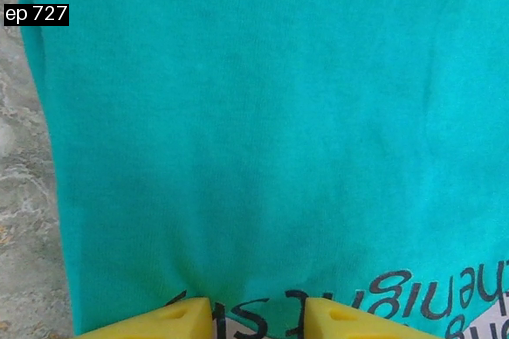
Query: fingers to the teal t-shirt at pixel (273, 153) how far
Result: Roughly 0.05m
